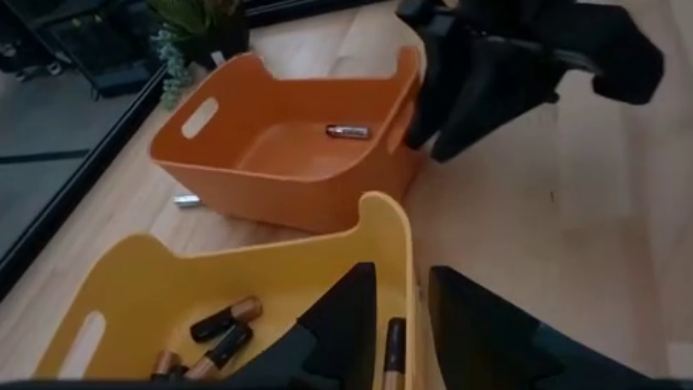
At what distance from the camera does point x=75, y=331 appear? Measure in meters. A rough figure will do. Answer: 0.27 meters
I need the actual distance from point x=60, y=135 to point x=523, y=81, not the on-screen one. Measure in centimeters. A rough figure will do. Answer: 314 centimeters
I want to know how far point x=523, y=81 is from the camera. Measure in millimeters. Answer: 256 millimeters
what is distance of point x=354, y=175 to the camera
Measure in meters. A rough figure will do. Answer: 0.28 meters
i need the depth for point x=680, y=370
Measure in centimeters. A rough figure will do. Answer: 21 centimeters
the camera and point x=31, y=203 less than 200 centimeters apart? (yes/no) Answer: No
